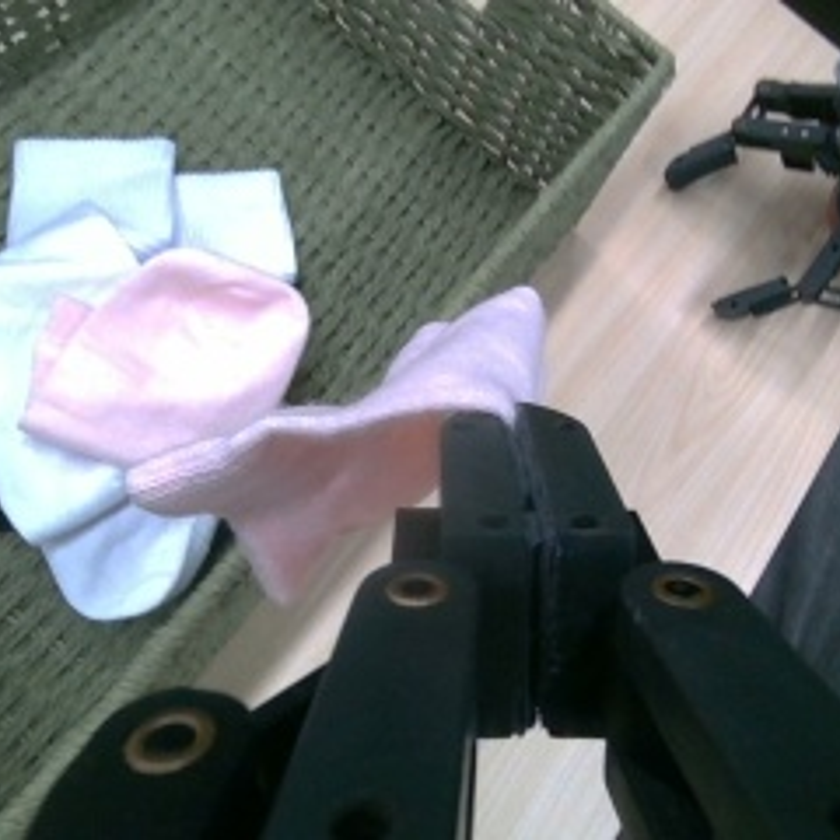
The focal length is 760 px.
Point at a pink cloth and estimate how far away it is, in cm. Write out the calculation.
Pixel: (162, 369)
Opposite edges: (52, 323), (278, 398)
Apparent span = sqrt((278 - 52)**2 + (398 - 323)**2) = 238 px
Actual span ~ 8.9 cm
Distance = focal length * actual span / apparent span = 760 * 8.9 / 238 = 28.4 cm
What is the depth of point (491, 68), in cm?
36.6
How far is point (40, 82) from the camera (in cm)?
36.2
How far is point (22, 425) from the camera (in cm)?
27.5
